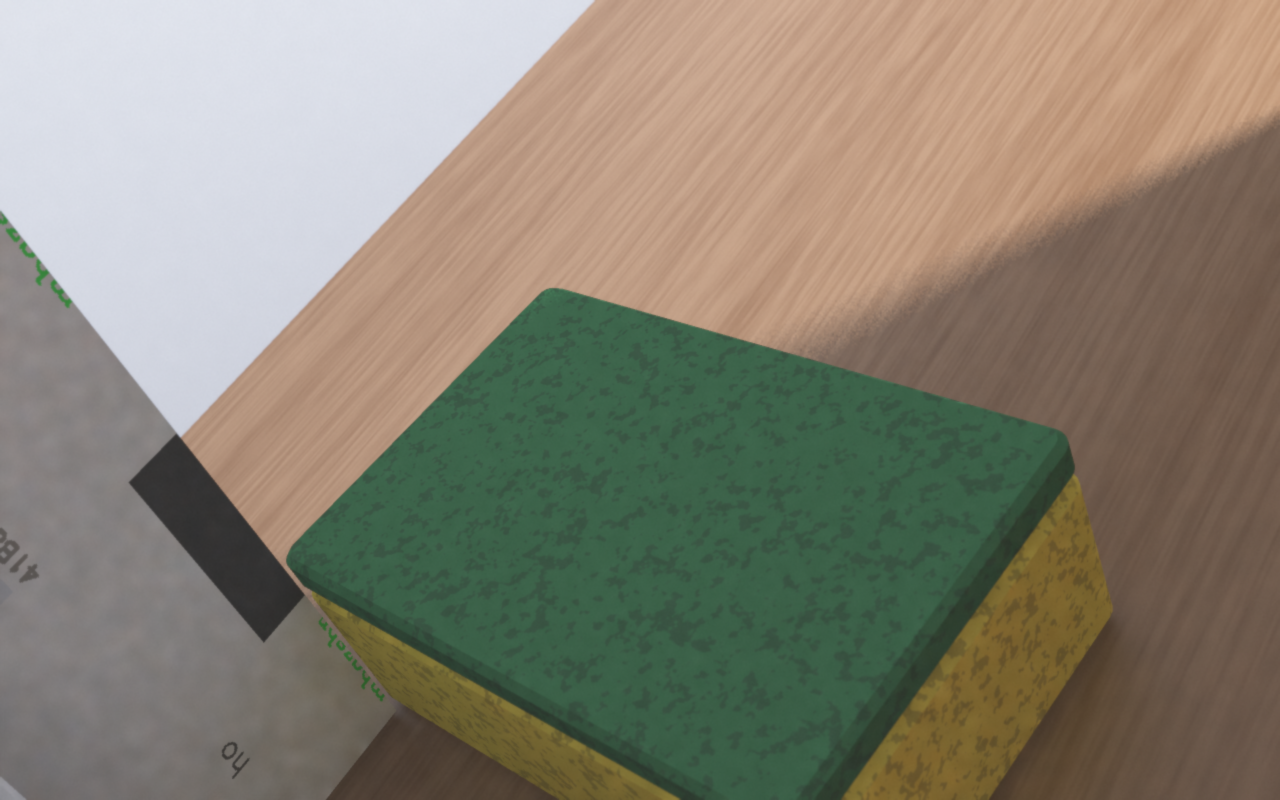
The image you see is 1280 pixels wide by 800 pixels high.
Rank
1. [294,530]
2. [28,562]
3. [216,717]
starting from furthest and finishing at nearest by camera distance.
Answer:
[294,530] → [216,717] → [28,562]

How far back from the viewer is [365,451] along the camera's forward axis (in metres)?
0.270

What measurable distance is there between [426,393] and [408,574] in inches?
3.39

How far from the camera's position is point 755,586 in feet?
0.560

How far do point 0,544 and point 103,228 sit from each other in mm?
329

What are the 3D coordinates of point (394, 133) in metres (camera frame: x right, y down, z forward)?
(-0.089, -0.096, 0.562)

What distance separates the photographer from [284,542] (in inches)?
10.24

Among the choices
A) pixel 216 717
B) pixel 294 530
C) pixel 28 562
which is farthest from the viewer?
pixel 294 530

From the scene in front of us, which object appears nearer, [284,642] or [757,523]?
[757,523]

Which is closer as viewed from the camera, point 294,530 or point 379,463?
point 379,463

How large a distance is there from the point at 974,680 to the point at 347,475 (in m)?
0.133

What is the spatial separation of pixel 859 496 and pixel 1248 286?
83mm

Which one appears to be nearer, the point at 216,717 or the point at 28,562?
the point at 28,562

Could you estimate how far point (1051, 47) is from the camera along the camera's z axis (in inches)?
11.09

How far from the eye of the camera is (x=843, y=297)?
0.253 m

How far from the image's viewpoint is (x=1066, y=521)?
0.174 metres

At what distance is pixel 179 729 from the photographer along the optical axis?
0.194m

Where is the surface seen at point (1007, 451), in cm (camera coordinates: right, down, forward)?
(4.1, 0.6, 17.2)

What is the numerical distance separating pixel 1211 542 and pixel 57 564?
13.8cm

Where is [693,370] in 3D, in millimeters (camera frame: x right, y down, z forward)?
(7, -4, 201)

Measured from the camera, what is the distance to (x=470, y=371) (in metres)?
0.219

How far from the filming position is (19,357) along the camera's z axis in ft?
0.553

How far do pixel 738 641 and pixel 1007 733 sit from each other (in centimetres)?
3.5
